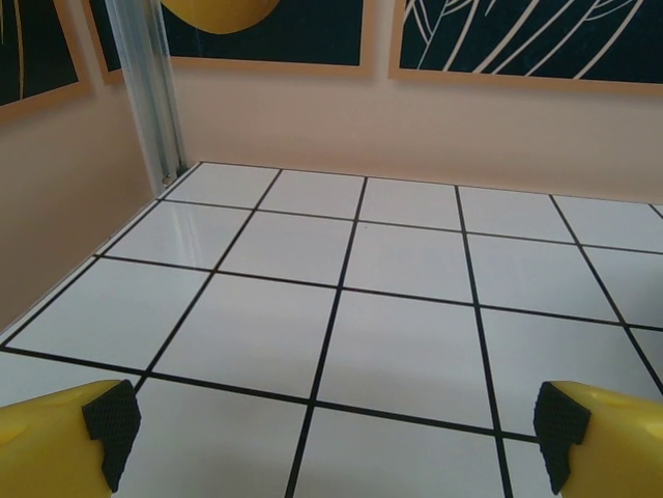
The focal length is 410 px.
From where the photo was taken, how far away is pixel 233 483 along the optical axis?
0.621 feet

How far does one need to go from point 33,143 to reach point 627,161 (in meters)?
0.576

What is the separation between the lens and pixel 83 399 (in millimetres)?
80

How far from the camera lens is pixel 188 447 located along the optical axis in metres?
0.203

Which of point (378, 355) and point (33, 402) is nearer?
point (33, 402)

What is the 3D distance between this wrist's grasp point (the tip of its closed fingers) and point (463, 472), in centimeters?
13.9

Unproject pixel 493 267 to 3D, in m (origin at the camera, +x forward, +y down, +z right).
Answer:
(0.332, 0.013, 0.133)

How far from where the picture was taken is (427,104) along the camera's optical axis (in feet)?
1.448

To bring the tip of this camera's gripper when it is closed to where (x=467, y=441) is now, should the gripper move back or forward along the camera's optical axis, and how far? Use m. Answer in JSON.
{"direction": "forward", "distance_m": 0.114}

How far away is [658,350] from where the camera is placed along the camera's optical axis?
262 mm

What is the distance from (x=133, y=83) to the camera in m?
0.440

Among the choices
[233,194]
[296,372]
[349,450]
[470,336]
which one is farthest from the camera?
[233,194]

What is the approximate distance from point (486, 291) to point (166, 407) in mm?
230

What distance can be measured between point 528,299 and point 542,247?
8.0 cm

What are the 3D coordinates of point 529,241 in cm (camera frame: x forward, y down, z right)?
(36.6, -0.9, 18.0)

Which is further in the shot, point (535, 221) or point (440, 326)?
point (535, 221)

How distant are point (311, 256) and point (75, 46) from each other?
11.45 inches

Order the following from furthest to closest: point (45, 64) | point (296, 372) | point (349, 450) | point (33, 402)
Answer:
point (45, 64)
point (296, 372)
point (349, 450)
point (33, 402)

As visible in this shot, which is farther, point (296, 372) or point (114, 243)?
point (114, 243)

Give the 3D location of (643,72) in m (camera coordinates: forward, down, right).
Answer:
(0.393, -0.173, 0.304)

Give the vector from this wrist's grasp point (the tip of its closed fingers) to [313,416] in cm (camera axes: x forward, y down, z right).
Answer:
(12.5, 5.4, -1.0)

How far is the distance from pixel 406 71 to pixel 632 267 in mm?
279

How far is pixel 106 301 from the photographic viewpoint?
0.291m

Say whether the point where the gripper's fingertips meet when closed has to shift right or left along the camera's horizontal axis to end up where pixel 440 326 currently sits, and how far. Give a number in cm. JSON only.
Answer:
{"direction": "right", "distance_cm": 7.4}

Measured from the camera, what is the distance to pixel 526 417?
22.0 cm

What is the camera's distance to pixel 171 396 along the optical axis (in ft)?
0.745

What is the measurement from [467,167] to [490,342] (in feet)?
0.862
